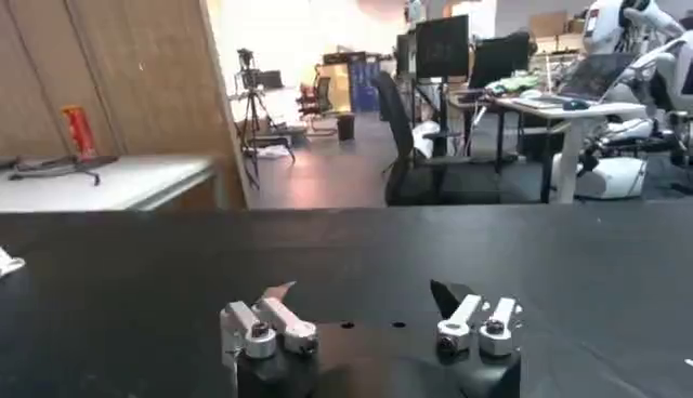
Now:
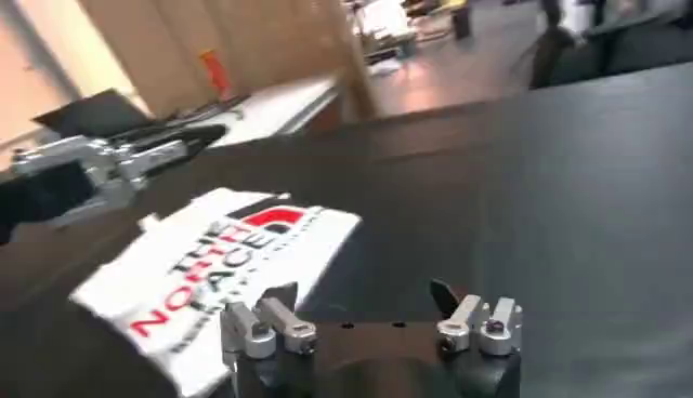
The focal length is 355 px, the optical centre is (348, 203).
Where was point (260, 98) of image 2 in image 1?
[126, 166]
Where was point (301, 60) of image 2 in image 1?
[181, 136]
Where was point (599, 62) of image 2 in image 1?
[433, 187]
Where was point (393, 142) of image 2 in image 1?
[238, 236]
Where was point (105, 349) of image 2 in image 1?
out of view
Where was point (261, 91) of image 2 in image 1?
[130, 158]
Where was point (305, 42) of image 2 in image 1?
[188, 121]
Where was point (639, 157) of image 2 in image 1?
[407, 274]
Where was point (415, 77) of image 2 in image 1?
[299, 166]
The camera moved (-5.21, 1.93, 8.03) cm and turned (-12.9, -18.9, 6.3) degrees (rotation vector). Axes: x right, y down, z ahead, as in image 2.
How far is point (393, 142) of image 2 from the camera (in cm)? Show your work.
Match in image 1: (238, 236)
Lens distortion: small
With the camera's turn undone = (238, 236) rotated by (12.9, 18.9, -6.3) degrees = (358, 161)
Shift in x = 358 - 393 = -35 px
Pixels from centre = 358 - 348 = 10 px
Depth = (focal length * move right - pixels from centre * move ahead) / shift = (355 * (-5.21) - 10 * 8.03) / (-35) = (-1849.55 - 80.3) / (-35) = -1929.85 / (-35) = 55.1 cm
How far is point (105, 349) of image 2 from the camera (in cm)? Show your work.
Match in image 1: out of view, so can't triangulate
Estimated depth: about 35.6 cm
